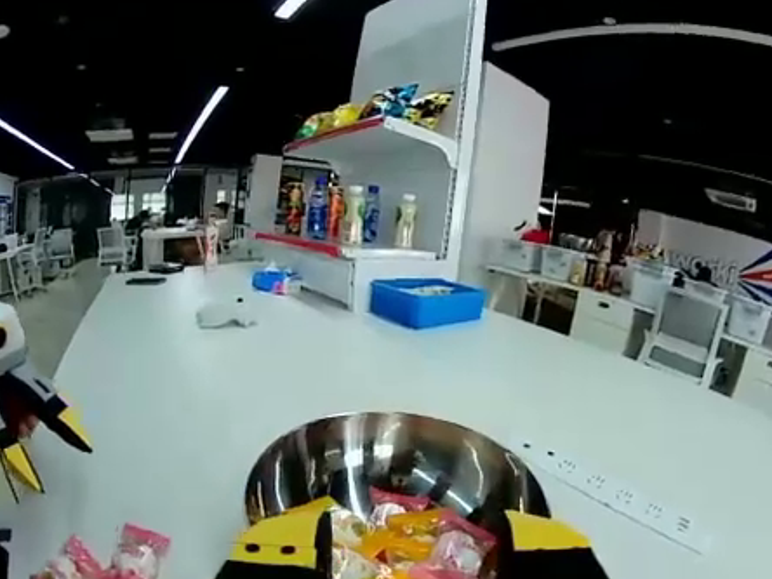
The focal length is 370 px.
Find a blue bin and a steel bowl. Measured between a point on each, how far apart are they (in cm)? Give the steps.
Blue bin: pixel (393, 301), depth ≈ 91.9 cm
Steel bowl: pixel (440, 459), depth ≈ 29.6 cm
Difference in the image plane ≈ 20.7 cm
Depth difference = 91.9 - 29.6 = 62.3 cm
Straight-line distance = √(difference in the image plane² + depth difference²) = √(20.7² + 62.3²) = 65.6 cm
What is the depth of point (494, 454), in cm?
27.5
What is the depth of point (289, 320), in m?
0.842
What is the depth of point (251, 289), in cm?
112.2
